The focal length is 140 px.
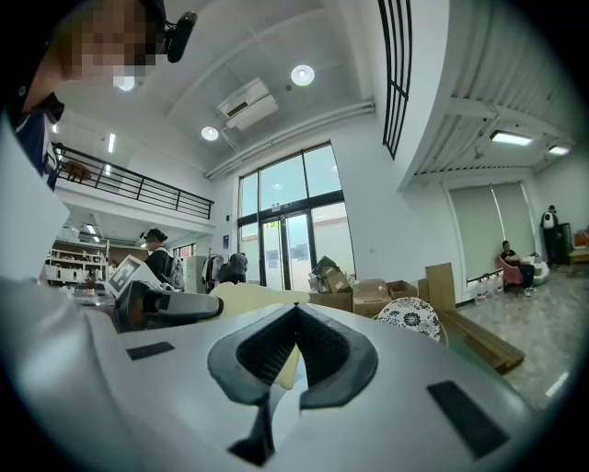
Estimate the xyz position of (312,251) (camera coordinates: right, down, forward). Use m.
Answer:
(0.419, 0.396, 3.414)

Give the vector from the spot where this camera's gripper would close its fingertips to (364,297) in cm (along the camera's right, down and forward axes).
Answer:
(103.1, 86.3, 172.7)

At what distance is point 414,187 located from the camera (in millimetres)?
2360

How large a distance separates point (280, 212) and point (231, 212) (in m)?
1.66

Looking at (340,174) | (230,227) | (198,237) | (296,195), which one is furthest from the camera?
(198,237)

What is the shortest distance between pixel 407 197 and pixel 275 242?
3.40 m

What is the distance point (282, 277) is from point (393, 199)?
10.631ft

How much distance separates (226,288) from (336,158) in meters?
3.94

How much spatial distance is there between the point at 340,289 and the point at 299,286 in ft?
4.61

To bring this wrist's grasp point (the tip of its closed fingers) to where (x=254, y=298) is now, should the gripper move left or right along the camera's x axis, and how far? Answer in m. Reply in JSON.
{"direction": "left", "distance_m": 0.041}

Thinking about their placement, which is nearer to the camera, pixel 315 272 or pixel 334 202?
pixel 315 272

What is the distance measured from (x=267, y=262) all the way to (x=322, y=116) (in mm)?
4369

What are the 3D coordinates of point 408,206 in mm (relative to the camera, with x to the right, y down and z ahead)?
(2335, -606, 2395)

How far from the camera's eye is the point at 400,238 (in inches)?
94.34

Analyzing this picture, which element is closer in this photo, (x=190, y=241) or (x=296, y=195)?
(x=296, y=195)

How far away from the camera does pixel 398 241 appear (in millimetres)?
2415

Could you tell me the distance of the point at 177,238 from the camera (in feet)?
15.81

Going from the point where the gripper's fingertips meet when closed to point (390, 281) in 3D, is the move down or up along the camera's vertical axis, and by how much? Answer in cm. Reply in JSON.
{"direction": "down", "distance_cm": 86.6}

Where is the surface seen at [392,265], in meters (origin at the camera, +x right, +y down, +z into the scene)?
(1.922, 0.591, 2.405)

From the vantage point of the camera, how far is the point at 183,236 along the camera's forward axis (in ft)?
15.45

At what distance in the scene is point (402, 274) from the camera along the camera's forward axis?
2281 millimetres

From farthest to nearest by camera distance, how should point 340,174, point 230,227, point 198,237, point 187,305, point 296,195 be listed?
point 198,237 > point 230,227 > point 296,195 > point 340,174 > point 187,305

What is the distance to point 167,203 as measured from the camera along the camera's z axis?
10.675 ft

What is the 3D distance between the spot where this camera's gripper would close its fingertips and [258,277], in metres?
4.09

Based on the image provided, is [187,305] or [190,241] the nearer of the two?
[187,305]

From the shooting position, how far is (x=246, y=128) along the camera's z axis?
3.75 metres

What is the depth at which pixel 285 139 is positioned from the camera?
12.111 ft
